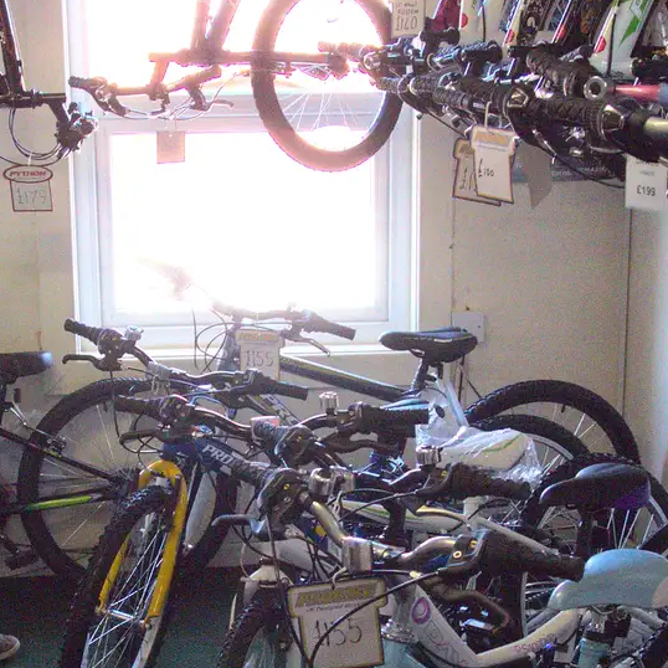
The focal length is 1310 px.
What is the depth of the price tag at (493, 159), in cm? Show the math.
Opposite edges: (494, 127), (488, 201)
Actual span ≈ 14.6 cm
Span in pixels = √((494 - 488)² + (201 - 127)²) = 74 px
Depth = focal length × actual span / span in pixels = 1310 × 14.6 / 74 = 258.5 cm
